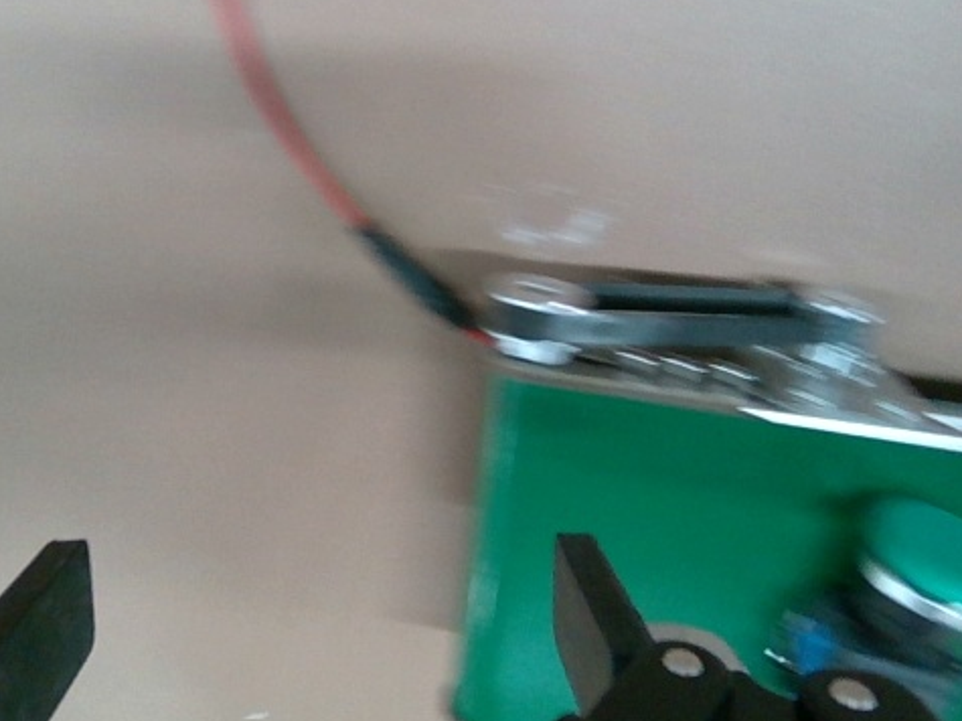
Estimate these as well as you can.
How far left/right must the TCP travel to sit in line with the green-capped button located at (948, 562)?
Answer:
right 18.4 cm
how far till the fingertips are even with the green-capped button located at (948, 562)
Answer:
7.0 cm
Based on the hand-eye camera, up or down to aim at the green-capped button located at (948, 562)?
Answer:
down
